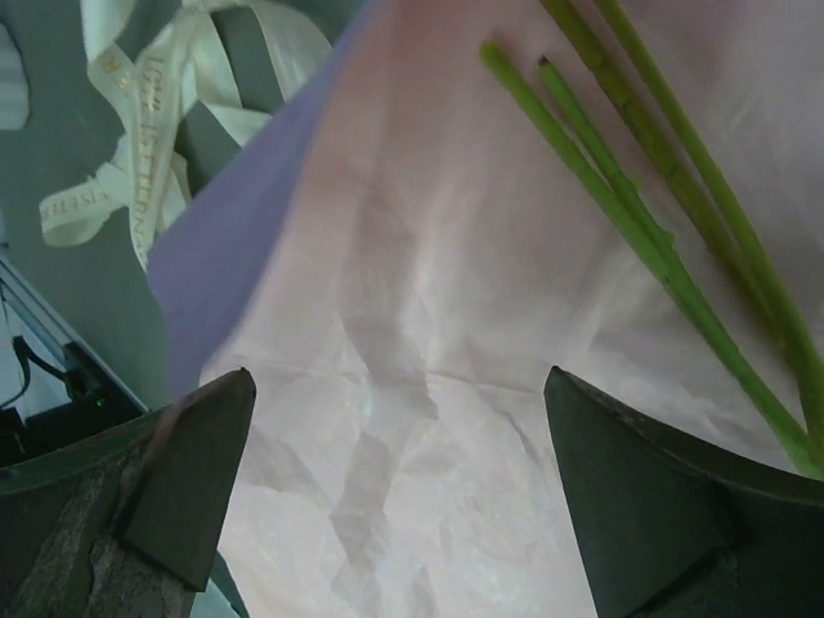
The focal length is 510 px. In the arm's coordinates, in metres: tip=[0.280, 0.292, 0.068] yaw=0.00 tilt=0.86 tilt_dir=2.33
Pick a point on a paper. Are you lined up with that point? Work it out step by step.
Paper: pixel (444, 267)
Going straight down, the gripper lands at: (484, 338)
Error right in the image ≈ -0.017 m
Error up in the image ≈ 0.025 m
Image right, in the arm's axes = (cos(yaw), sin(yaw)) = (cos(0.00), sin(0.00)) = (1.000, 0.000)
Image up, in the arm's axes = (-sin(yaw), cos(yaw)) = (0.000, 1.000)
Move = error right * image right + error up * image up = -0.017 * (1.000, 0.000) + 0.025 * (0.000, 1.000) = (-0.017, 0.025) m
Target = tip + move = (0.280, 0.292) + (-0.017, 0.025) = (0.263, 0.317) m
Length of the move = sqrt((-0.017)^2 + 0.025^2) = 0.030 m
Lined up (within 0.02 m)? 0.030 >= 0.02, so no
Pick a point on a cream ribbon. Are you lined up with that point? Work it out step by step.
Cream ribbon: pixel (184, 70)
Going straight down, the gripper lands at: (484, 338)
Error right in the image ≈ -0.178 m
Error up in the image ≈ 0.107 m
Image right, in the arm's axes = (cos(yaw), sin(yaw)) = (cos(0.00), sin(0.00)) = (1.000, 0.000)
Image up, in the arm's axes = (-sin(yaw), cos(yaw)) = (0.000, 1.000)
Move = error right * image right + error up * image up = -0.178 * (1.000, 0.000) + 0.107 * (0.000, 1.000) = (-0.178, 0.107) m
Target = tip + move = (0.280, 0.292) + (-0.178, 0.107) = (0.102, 0.399) m
Length of the move = sqrt((-0.178)^2 + 0.107^2) = 0.208 m
Lined up (within 0.02 m)? 0.208 >= 0.02, so no
